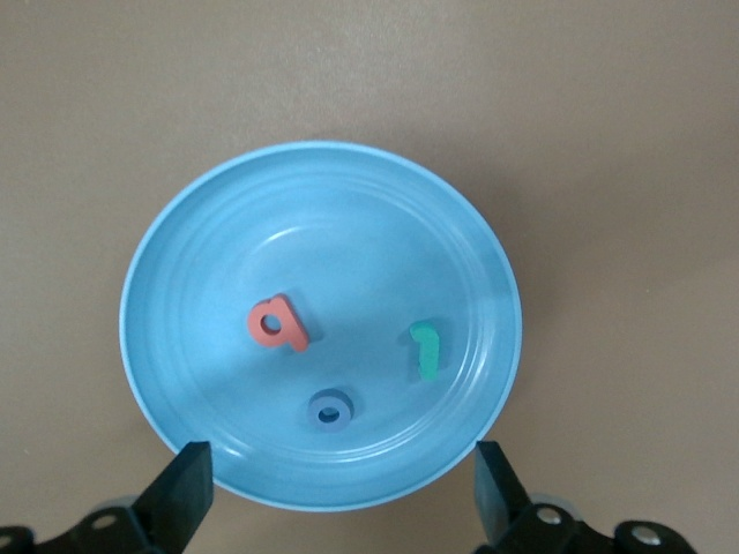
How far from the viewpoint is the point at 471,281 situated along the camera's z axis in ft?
0.753

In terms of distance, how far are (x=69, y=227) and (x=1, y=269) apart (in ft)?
0.139

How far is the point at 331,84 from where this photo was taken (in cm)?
21.2

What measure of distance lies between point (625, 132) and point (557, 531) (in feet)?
0.666

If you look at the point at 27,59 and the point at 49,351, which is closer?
the point at 27,59

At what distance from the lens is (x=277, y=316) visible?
232 mm

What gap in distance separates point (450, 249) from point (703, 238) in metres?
0.144

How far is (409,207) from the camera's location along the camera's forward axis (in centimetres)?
21.9

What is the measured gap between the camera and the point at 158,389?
8.99 inches

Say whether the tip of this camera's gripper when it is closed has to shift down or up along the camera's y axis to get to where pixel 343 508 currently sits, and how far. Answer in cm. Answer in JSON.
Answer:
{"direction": "down", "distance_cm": 6.2}

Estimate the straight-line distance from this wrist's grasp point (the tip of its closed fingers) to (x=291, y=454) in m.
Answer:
0.103

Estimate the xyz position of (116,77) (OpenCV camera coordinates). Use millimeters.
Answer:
(-119, -94, 205)

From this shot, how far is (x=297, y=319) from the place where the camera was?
23.5 cm

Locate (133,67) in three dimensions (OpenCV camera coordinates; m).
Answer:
(-0.110, -0.099, 0.204)

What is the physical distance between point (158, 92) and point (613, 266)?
0.249m

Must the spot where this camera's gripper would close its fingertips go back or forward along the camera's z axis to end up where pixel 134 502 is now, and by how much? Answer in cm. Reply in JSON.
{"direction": "back", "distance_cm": 4.9}

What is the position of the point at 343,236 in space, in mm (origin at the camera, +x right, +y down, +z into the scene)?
(-15, -23, 226)

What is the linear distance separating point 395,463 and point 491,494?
5.27 inches

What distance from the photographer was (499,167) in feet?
0.744

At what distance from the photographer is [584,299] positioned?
0.818 ft

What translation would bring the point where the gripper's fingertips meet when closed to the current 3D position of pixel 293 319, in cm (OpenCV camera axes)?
(-3.1, -4.3, 6.8)

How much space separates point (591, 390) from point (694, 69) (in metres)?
0.178

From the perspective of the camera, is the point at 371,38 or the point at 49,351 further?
the point at 49,351

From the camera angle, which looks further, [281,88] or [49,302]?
[49,302]

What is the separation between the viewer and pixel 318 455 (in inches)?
10.03
